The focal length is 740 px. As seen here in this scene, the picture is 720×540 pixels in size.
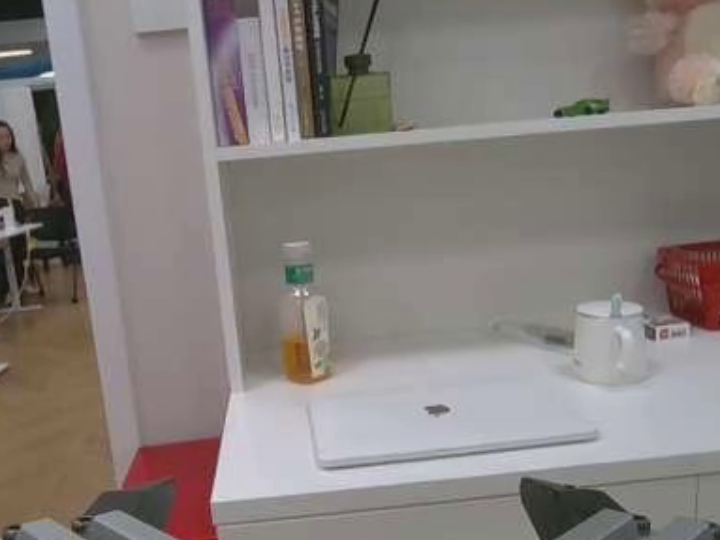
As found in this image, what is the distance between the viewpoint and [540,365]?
3.559 feet

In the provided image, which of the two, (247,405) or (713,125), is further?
(713,125)

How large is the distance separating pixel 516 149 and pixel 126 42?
0.658 m

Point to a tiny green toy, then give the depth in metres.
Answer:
(581, 108), 1.115 metres

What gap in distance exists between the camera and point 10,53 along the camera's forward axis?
594.9 cm

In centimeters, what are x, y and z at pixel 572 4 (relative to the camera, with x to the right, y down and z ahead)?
(34.1, -42.6, 124.9)

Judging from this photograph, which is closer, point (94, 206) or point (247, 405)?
point (247, 405)

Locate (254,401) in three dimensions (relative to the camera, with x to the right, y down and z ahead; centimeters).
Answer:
(-14.5, 18.2, 100.5)

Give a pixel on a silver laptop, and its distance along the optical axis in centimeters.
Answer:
[450,418], 88.0 centimeters

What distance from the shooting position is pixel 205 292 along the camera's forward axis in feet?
4.120

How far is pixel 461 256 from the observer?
1.295 m

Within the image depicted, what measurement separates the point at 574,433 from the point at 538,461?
7.1 centimetres

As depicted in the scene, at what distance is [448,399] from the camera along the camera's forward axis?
3.072ft

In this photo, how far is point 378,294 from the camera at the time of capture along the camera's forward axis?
50.75 inches

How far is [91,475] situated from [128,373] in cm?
155.2

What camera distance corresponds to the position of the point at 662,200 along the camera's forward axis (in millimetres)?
1320

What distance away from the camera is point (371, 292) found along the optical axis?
128.7cm

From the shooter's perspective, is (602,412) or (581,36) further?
(581,36)

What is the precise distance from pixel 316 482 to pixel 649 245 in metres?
0.841
